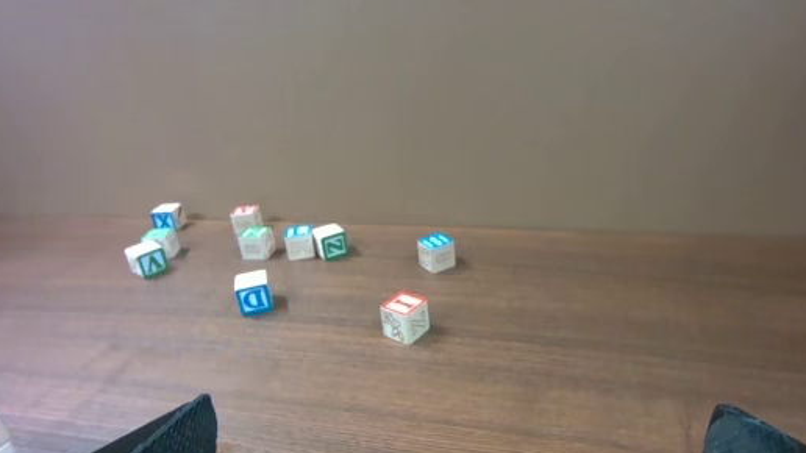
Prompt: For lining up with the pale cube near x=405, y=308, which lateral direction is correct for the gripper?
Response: left

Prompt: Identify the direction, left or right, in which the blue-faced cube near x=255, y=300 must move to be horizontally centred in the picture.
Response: right

